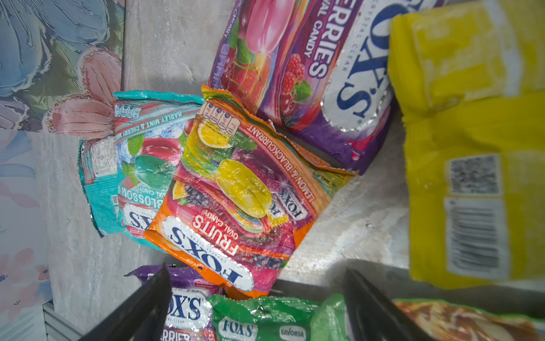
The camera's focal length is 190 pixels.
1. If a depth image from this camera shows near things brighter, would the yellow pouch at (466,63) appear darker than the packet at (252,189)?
no
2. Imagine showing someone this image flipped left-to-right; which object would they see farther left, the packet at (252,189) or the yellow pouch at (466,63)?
the yellow pouch
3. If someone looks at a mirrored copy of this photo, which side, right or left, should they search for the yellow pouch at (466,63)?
left
